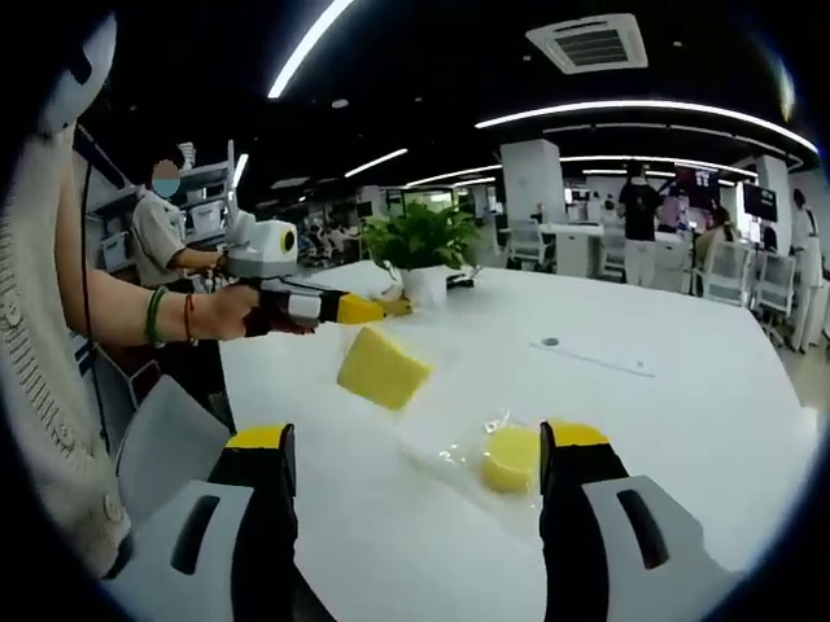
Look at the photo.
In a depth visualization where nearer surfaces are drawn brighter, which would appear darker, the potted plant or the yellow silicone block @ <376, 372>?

The potted plant

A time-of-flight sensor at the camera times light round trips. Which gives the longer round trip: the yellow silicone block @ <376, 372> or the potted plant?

The potted plant

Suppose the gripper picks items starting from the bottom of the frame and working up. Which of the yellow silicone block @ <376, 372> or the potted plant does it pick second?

The potted plant

